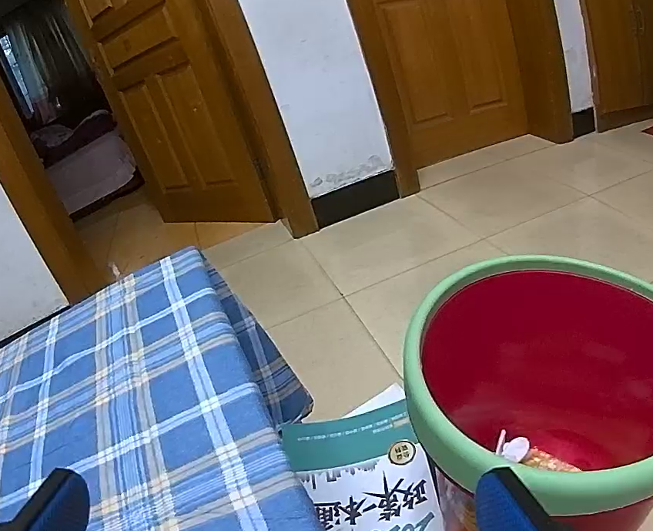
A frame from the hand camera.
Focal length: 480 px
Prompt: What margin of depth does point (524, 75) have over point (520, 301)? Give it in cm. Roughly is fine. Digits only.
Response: 162

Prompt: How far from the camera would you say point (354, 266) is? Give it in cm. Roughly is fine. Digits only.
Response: 151

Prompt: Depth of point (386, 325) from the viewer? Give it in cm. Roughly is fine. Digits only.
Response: 121

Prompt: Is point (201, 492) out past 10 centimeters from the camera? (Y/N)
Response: Y

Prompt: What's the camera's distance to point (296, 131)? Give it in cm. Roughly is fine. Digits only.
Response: 162

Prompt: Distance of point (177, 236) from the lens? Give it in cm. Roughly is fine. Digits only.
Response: 220

